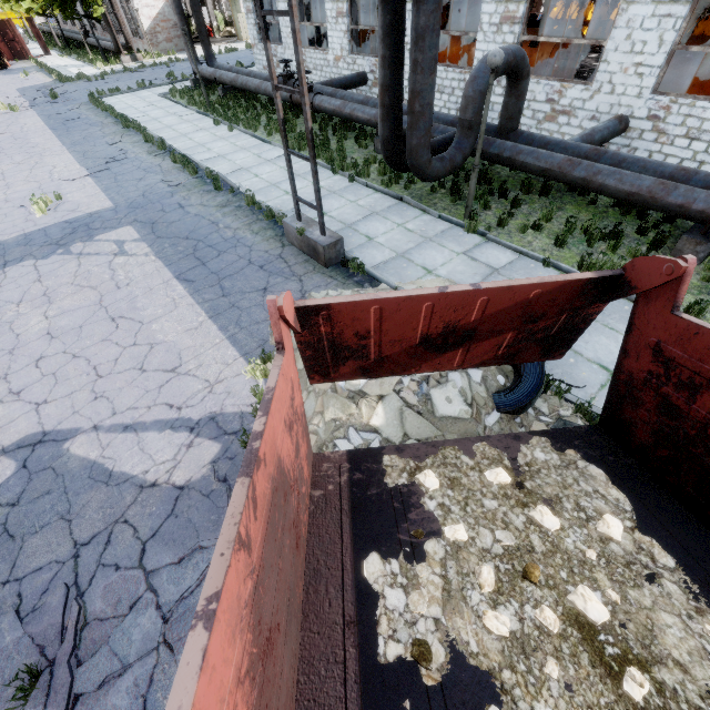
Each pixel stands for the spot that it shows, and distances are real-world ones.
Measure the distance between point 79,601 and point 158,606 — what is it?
95 centimetres

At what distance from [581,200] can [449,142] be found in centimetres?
401

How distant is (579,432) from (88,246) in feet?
39.2

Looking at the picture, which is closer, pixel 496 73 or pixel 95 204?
pixel 496 73

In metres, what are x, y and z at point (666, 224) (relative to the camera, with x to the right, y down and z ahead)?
(7.66, -3.21, 8.74)

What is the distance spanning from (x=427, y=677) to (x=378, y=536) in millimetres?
909

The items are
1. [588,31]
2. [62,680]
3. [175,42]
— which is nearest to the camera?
[62,680]

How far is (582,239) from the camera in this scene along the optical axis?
853 cm

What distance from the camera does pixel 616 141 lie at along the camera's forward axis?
11.1m

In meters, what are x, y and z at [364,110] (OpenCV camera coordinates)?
(0.34, -8.74, 12.69)

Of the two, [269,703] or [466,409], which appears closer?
[269,703]

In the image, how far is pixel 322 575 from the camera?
2.53 metres

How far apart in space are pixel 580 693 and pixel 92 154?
20716 mm

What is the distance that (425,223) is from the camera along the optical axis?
9.48 meters

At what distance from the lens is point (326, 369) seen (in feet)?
13.0

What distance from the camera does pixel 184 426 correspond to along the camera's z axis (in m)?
5.62

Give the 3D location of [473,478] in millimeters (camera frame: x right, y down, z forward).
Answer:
(1044, 1093, 3137)

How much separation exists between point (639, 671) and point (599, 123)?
13.1 m

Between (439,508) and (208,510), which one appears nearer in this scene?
(439,508)

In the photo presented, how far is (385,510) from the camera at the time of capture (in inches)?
116

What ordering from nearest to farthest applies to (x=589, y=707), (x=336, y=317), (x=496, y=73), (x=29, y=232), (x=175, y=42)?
(x=589, y=707) < (x=336, y=317) < (x=496, y=73) < (x=29, y=232) < (x=175, y=42)

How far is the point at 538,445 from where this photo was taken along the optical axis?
135 inches

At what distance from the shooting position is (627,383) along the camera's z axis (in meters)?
3.22
